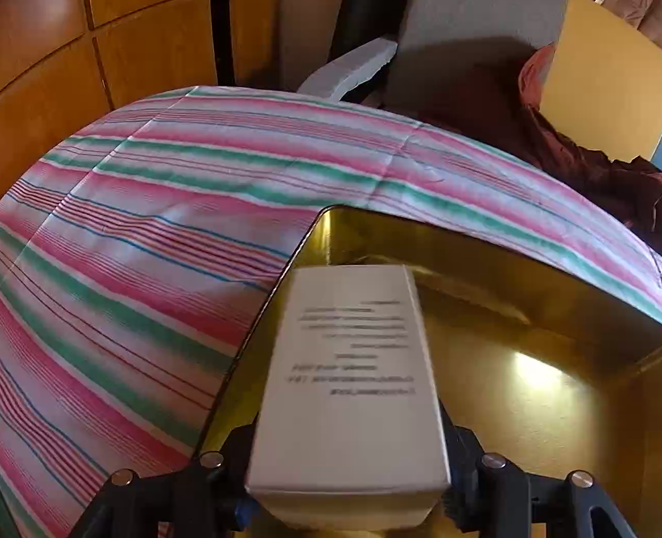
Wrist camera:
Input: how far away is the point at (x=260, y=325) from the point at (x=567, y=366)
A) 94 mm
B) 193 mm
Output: B) 193 mm
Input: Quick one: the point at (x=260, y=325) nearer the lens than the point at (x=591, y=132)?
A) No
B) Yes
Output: B) Yes
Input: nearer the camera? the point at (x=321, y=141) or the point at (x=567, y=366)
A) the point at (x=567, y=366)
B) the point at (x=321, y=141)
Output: A) the point at (x=567, y=366)
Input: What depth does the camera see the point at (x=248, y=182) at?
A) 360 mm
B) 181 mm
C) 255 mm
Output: C) 255 mm
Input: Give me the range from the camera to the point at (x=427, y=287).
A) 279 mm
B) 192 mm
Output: B) 192 mm
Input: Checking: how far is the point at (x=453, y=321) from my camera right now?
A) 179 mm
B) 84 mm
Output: A) 179 mm
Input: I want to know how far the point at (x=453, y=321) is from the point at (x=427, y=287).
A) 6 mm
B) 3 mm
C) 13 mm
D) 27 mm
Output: D) 27 mm
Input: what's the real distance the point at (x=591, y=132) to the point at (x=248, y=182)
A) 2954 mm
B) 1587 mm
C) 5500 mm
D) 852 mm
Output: D) 852 mm
